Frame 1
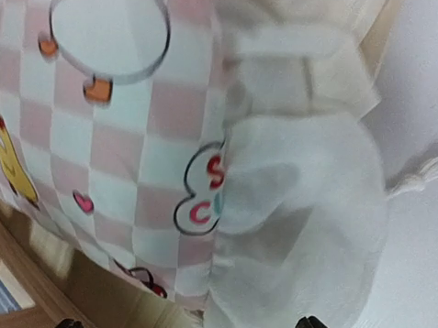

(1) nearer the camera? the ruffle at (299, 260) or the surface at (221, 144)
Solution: surface at (221, 144)
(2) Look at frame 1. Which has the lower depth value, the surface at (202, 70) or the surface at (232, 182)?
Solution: surface at (202, 70)
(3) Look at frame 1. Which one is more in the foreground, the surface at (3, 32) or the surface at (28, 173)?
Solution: surface at (3, 32)
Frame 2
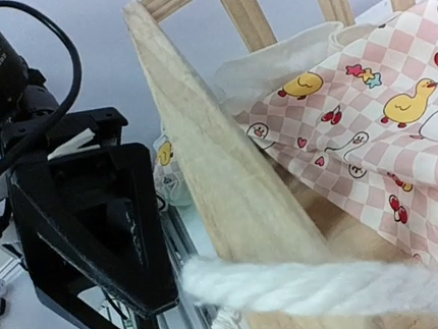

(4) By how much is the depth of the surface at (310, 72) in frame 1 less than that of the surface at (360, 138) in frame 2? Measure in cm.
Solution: 11.1
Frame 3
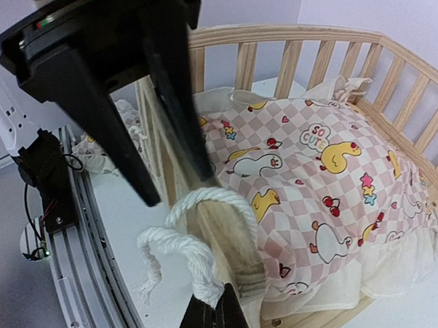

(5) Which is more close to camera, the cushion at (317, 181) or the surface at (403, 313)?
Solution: cushion at (317, 181)
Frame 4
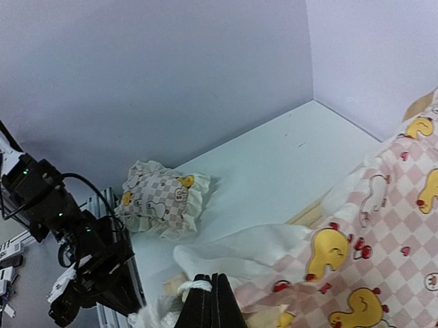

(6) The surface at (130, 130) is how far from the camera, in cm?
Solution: 58.1
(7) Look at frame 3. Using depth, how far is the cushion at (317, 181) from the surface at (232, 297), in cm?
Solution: 21.1
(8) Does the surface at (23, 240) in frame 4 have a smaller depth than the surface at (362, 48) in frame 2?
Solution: No.
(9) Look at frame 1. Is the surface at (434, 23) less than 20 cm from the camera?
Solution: Yes.
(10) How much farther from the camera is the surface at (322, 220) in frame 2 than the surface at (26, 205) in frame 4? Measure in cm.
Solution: 7.7
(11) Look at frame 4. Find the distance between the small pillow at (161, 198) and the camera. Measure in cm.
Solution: 52.9
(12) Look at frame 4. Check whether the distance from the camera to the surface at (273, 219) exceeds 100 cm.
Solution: No.
